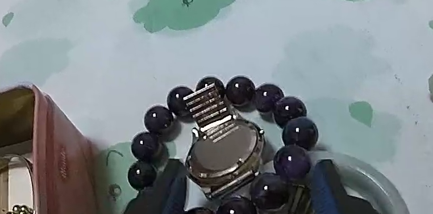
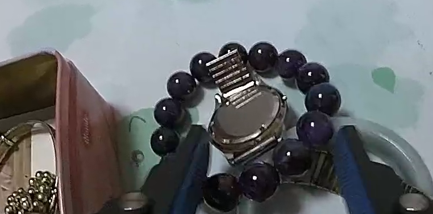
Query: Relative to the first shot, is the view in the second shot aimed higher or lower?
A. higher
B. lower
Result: B
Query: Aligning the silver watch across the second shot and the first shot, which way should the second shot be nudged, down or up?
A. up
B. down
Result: B
